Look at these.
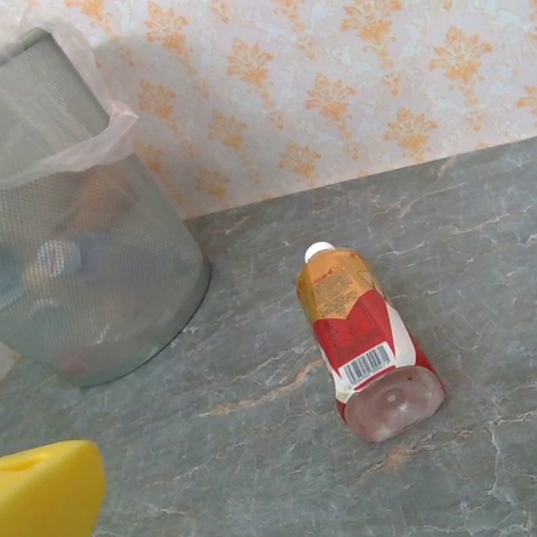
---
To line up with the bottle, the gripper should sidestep right.
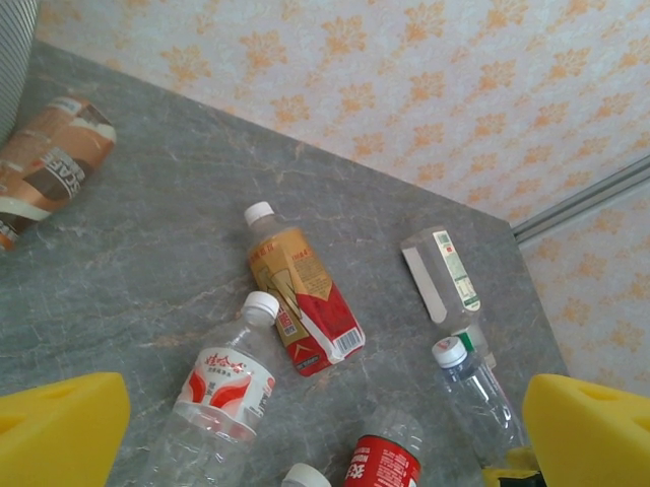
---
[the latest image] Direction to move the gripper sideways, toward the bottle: left.
